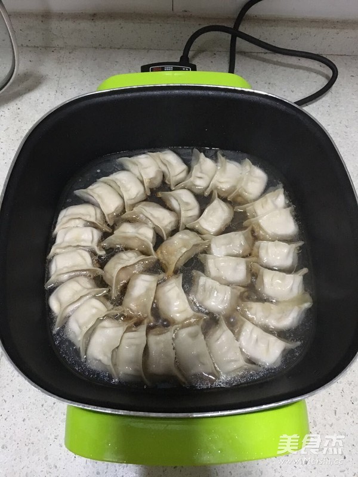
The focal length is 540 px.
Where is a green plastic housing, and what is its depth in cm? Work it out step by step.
Pixel: (181, 429)
Opposite edges: (175, 71), (184, 465)
Size in the image = √((184 − 175)² + (465 − 71)²) = 394 px
Real size ≈ 34.6 cm
Distance from the camera = focal length × real size ÷ size in the image = 540 × 34.6 ÷ 394 = 47.4 cm
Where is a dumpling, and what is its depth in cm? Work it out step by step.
Pixel: (276, 312)
Opposite edges: (242, 315), (311, 305)
Size in the image = √((311 − 242)² + (315 − 305)²) = 70 px
Real size ≈ 7.5 cm
Distance from the camera = focal length × real size ÷ size in the image = 540 × 7.5 ÷ 70 = 57.9 cm
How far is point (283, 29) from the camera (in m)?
0.689
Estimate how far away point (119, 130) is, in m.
0.628
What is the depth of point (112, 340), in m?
0.553
